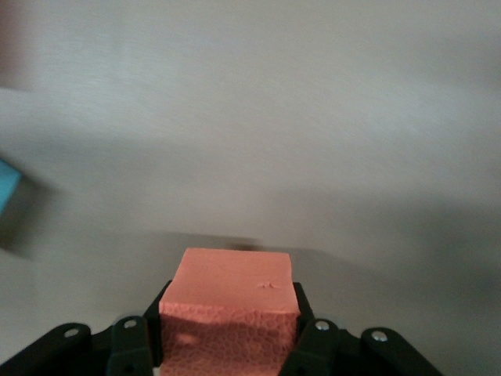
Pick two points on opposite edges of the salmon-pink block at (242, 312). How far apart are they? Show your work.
Physical size: about 5.7 cm
Opposite edges: (160, 312), (299, 312)
Size in the image = 299 - 160 = 139 px
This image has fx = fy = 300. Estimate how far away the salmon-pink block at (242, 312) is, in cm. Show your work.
Depth = focal length * physical size / size in the image = 300 * 5.7 / 139 = 12.3 cm
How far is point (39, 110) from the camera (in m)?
0.209
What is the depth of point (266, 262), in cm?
16.8
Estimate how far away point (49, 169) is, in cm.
21.5
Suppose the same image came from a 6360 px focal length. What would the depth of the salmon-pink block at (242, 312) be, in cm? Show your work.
Depth = focal length * physical size / size in the image = 6360 * 5.7 / 139 = 260.8 cm
